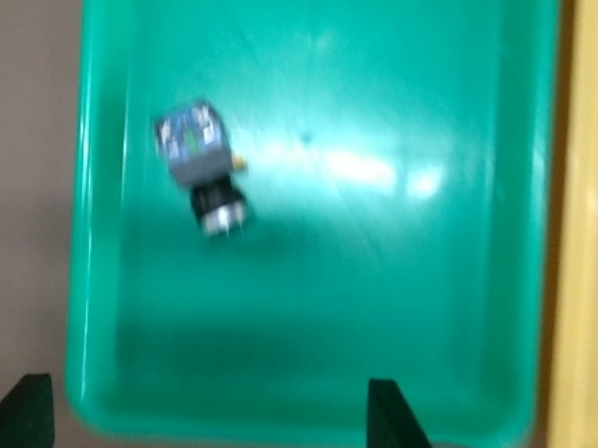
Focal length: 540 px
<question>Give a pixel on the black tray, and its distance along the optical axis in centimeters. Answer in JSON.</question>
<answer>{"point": null, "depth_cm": null}</answer>
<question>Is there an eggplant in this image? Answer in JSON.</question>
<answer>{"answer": false}</answer>
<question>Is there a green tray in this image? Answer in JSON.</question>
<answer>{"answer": true}</answer>
